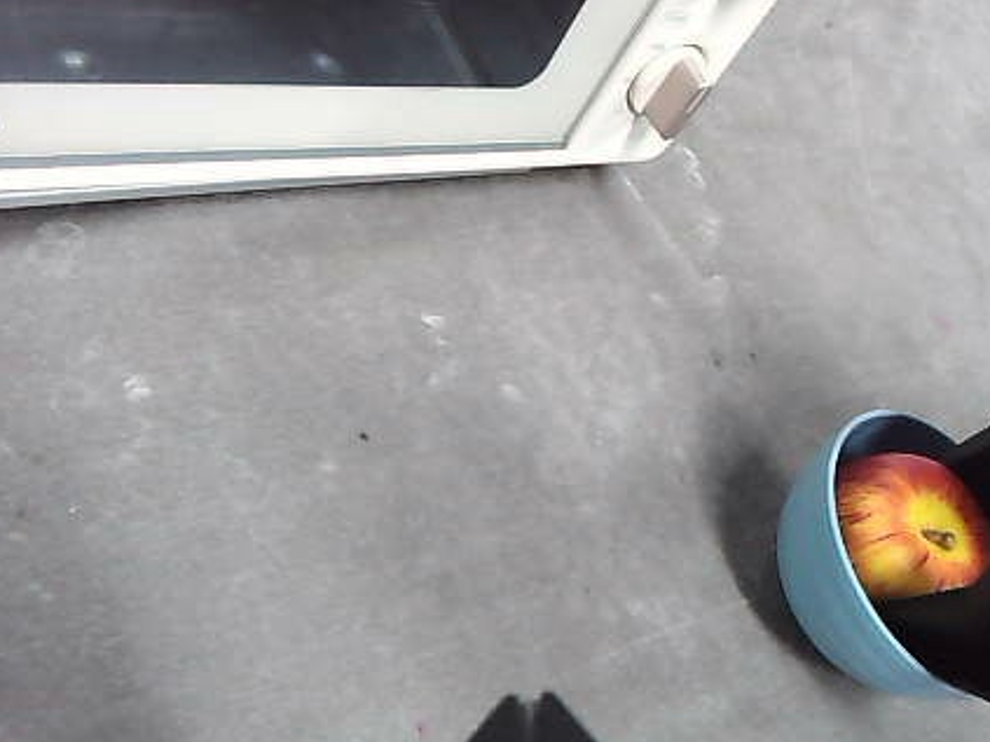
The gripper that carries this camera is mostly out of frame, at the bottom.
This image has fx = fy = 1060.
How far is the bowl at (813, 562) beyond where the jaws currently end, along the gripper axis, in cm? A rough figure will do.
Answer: Looks like 25 cm.
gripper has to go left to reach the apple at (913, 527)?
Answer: No.
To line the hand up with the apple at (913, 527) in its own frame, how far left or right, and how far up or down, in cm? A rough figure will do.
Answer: It's 14 cm right and 9 cm down.
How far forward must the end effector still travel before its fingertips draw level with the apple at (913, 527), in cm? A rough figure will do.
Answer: Looks like 27 cm.
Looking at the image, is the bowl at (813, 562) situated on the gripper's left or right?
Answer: Pretty sure it's right.
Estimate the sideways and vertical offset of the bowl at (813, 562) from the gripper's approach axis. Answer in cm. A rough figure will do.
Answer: It's 10 cm right and 10 cm down in the gripper's frame.
